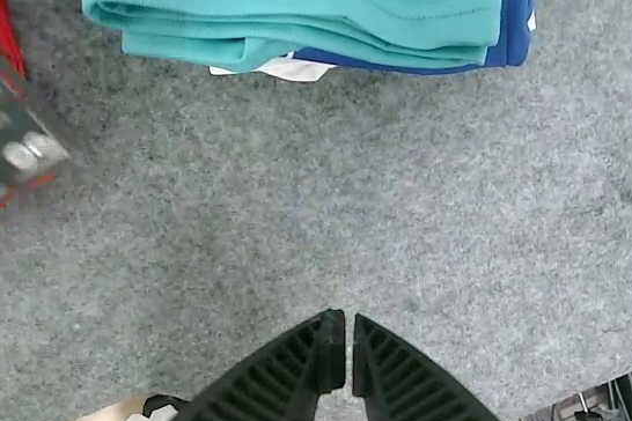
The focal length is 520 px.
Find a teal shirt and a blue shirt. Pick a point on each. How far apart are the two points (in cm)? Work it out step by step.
Teal shirt: pixel (302, 2), depth ~ 17.6 cm
Blue shirt: pixel (517, 9), depth ~ 19.4 cm
Offset in the image plane ~ 7.7 cm
Depth offset = 19.4 - 17.6 = 1.8 cm
Straight-line distance = sqrt(offset in the image plane**2 + depth offset**2) = sqrt(7.7**2 + 1.8**2) = 7.9 cm
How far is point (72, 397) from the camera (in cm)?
24.9
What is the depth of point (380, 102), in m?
0.247
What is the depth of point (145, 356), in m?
0.252
